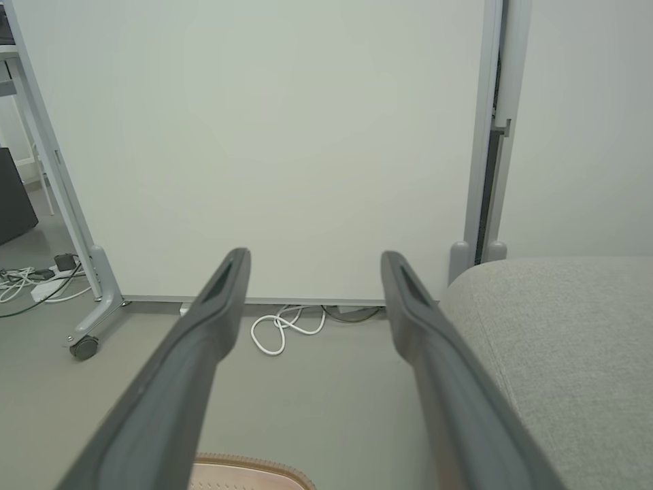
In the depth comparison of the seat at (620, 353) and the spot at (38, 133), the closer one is the seat at (620, 353).
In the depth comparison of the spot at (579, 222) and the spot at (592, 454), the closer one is the spot at (592, 454).
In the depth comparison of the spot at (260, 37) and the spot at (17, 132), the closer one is the spot at (260, 37).
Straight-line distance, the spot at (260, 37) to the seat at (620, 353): 708 mm.
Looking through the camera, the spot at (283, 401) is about 692 mm away.
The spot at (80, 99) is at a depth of 720 mm.
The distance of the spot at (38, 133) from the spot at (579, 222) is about 1258 mm.
